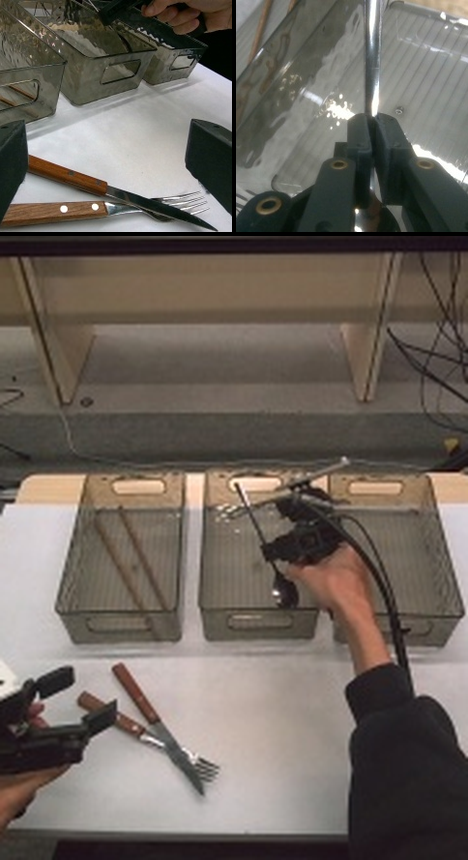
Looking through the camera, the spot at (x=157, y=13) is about 29.0 cm away.
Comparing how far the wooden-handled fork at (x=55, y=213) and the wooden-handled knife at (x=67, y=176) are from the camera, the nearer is the wooden-handled fork.
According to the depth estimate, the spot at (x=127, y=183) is 22.4 cm from the camera.
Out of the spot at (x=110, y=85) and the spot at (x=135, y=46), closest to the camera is the spot at (x=110, y=85).
